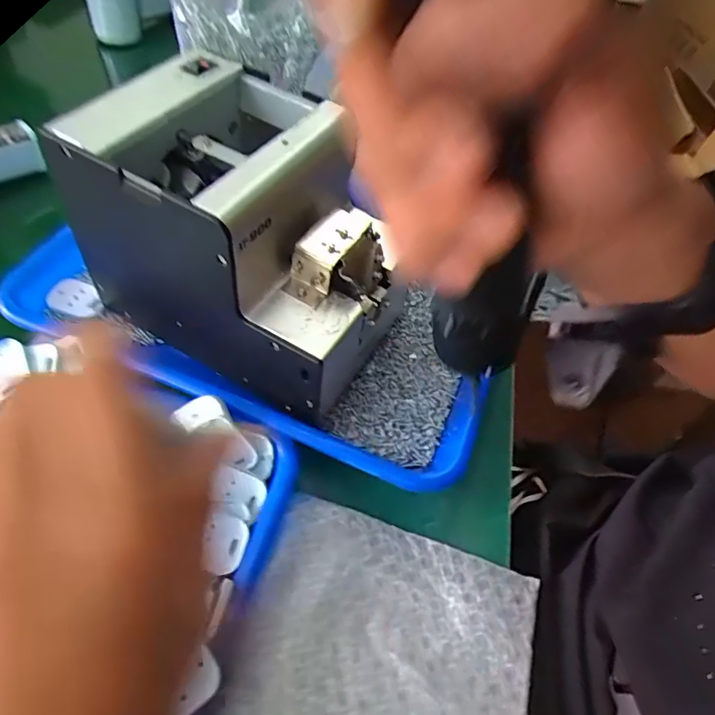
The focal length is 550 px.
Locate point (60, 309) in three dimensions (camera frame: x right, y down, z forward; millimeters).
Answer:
(-210, -34, 385)

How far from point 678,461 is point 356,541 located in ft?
0.69

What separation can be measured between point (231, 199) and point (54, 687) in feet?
0.69

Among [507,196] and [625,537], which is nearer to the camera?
[507,196]

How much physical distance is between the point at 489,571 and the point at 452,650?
0.05m

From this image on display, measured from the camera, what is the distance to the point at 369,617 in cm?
30.1

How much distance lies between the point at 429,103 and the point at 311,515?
25.3 centimetres

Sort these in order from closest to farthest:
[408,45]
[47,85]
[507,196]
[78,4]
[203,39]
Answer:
[408,45], [507,196], [203,39], [78,4], [47,85]

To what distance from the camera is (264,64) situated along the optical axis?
1.548 feet

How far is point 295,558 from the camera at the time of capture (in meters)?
0.31

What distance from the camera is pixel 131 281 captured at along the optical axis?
1.185ft

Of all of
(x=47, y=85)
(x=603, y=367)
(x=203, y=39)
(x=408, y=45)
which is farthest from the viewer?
(x=47, y=85)

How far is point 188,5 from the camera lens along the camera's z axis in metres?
0.44

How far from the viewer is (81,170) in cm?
28.4

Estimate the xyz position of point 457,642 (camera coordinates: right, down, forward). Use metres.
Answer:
(0.055, 0.155, 0.297)

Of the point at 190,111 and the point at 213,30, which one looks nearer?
the point at 190,111

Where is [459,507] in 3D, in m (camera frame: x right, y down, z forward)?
(0.065, 0.096, 0.347)

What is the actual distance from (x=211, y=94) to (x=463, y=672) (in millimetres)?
353

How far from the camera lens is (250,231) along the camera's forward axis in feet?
0.90

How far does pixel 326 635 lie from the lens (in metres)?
0.29

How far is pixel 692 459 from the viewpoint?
0.35 meters

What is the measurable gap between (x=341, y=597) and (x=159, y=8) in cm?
62.1

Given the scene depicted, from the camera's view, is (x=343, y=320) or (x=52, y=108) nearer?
(x=343, y=320)
